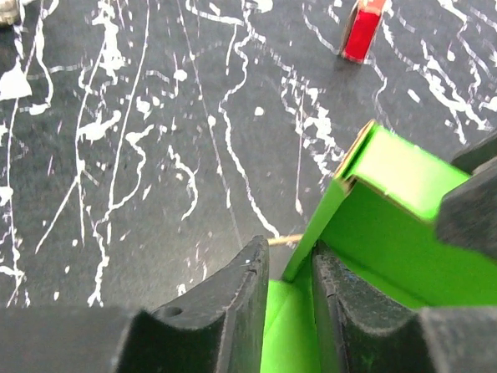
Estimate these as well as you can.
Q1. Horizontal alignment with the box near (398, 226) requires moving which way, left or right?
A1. right

